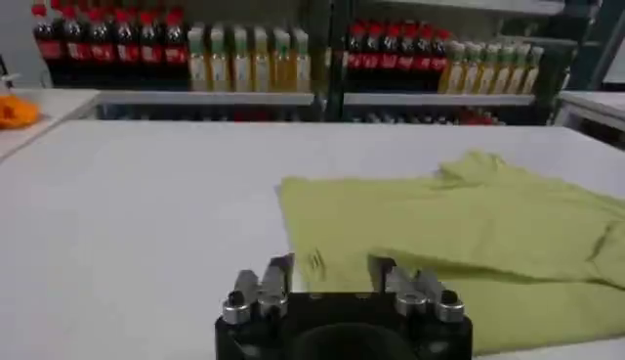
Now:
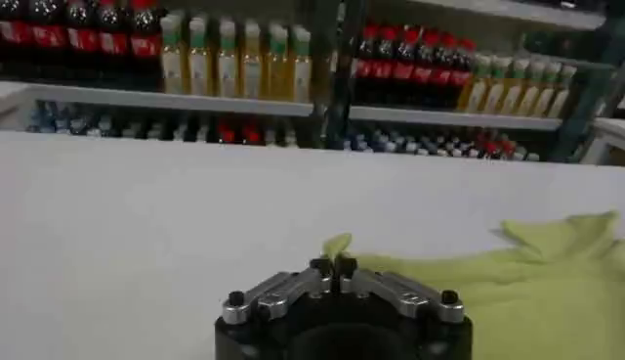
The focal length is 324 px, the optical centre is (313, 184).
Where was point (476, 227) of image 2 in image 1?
[419, 164]
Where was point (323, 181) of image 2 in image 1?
[318, 142]
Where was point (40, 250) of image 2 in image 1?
[157, 177]
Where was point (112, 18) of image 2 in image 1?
[151, 34]
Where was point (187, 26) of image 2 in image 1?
[209, 37]
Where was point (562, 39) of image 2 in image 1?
[533, 24]
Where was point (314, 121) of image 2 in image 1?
[316, 109]
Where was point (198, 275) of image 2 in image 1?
[244, 186]
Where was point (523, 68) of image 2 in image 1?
[495, 52]
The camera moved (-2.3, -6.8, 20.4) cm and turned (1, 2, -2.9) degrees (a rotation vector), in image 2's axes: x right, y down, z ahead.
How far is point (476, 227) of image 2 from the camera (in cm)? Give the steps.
In image 1: (419, 164)
Lens distortion: small
Without the rotation = (419, 164) rotated by (-1, -2, 2.9) degrees = (407, 175)
Disparity in x = 407 - 476 = -69 px
Pixels from centre = 407 - 313 = 94 px
Depth = (focal length * move right - pixels from centre * move ahead) / disparity = (324 * (-2.3) - 94 * 20.4) / (-69) = (-745.2 - 1917.6) / (-69) = -2662.8 / (-69) = 38.6 cm
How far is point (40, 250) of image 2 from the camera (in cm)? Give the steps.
In image 1: (157, 177)
Lens distortion: small
Without the rotation = (157, 177) rotated by (-1, -2, 2.9) degrees = (143, 174)
Disparity in x = 143 - 40 = 103 px
Pixels from centre = 143 - 313 = -170 px
Depth = (focal length * move right - pixels from centre * move ahead) / disparity = (324 * (-2.3) - (-170) * 20.4) / 103 = (-745.2 - (-3468)) / 103 = 2722.8 / 103 = 26.4 cm
